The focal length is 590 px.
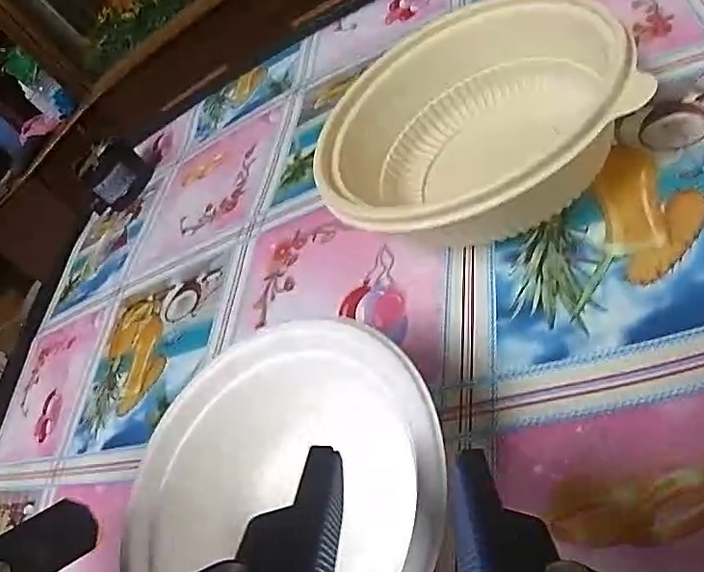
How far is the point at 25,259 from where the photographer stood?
165.0cm

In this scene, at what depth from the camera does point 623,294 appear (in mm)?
189

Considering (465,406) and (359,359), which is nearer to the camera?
(359,359)

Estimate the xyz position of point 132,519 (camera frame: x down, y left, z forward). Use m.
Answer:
(0.083, 0.080, 0.192)

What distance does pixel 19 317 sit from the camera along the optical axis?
2.021 m

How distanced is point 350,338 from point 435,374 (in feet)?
0.169

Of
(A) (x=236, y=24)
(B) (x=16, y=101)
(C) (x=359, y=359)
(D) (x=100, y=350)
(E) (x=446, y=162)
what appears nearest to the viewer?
(C) (x=359, y=359)

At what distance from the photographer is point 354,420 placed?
7.08 inches

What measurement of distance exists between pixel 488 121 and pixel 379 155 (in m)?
0.058

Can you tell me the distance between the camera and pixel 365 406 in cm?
17.6

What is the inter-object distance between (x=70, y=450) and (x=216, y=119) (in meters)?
0.324

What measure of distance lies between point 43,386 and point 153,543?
1.018ft

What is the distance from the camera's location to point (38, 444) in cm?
38.9

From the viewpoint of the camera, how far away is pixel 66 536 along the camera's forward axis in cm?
16.1

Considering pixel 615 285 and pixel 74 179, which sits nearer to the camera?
pixel 615 285

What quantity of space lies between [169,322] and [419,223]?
21.4 centimetres

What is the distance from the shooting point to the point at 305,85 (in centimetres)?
45.3

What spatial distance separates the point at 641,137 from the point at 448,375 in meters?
0.130

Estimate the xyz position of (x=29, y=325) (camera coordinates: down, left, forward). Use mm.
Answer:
(37, 336, 550)

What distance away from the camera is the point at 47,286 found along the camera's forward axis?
1.896ft

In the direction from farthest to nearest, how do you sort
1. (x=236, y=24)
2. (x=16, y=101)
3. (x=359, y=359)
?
1. (x=16, y=101)
2. (x=236, y=24)
3. (x=359, y=359)

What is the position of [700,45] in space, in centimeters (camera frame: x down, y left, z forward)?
(-11.8, -16.5, 23.2)

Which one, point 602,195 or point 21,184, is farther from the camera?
point 21,184
